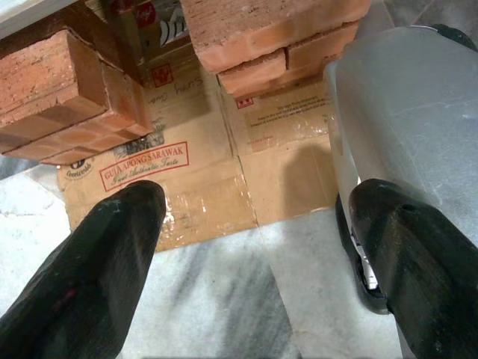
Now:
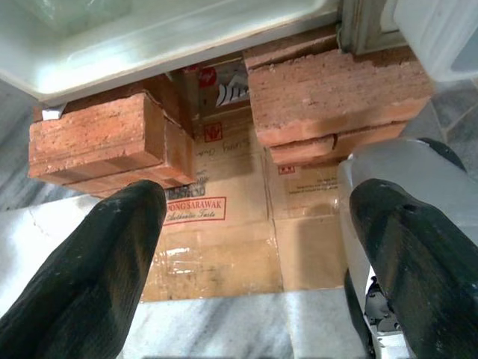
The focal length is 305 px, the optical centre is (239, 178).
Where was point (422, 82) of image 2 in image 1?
out of view
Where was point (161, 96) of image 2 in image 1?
[91, 36]
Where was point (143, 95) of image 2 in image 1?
[65, 32]
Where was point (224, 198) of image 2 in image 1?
[185, 143]
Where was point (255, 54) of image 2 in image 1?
out of view
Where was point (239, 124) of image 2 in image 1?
[188, 62]
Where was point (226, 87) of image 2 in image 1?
[168, 23]
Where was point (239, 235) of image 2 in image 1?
[206, 178]
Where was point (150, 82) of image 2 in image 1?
[73, 20]
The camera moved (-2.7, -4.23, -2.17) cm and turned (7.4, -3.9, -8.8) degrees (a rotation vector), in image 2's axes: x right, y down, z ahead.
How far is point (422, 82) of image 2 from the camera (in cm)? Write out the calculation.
In image 1: out of view, so can't triangulate
Depth ≈ 34.5 cm
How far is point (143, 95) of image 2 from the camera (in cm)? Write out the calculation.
In image 1: (65, 32)
Lens distortion: small
With the camera's turn undone = (65, 32) rotated by (-7.4, 3.9, 8.8) degrees = (119, 61)
Shift in y = 61 − 95 = -34 px
Pixels from centre = 61 − 178 = -117 px
Depth = (focal length × move down − pixels from centre × move ahead) / shift = (305 × (-4.23) − (-117) × (-2.17)) / (-34) = (-1290.15 − 253.89) / (-34) = -1544.04 / (-34) = 45.4 cm
